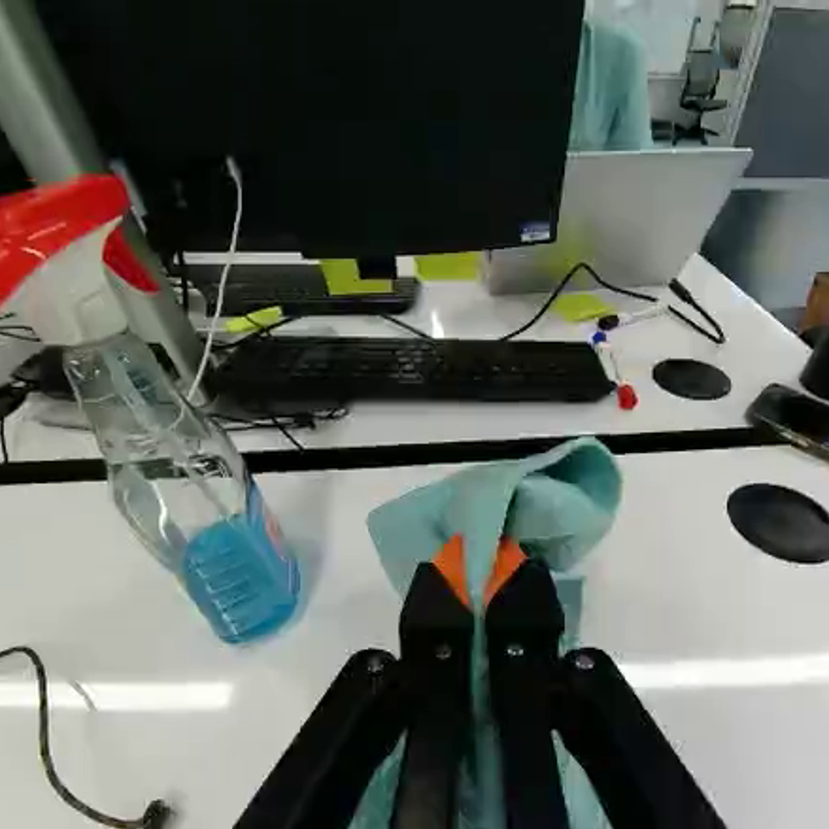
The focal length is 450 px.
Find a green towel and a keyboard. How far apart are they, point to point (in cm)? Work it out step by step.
Green towel: at (554, 501), depth ≈ 16.8 cm
Keyboard: at (276, 372), depth ≈ 49.5 cm
Gap across the image ≈ 27.6 cm
Depth gap = 49.5 − 16.8 = 32.7 cm
Distance = √(gap across the image² + depth gap²) = √(27.6² + 32.7²) = 42.8 cm
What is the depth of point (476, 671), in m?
0.12
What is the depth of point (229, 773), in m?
0.26
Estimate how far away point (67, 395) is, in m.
0.50
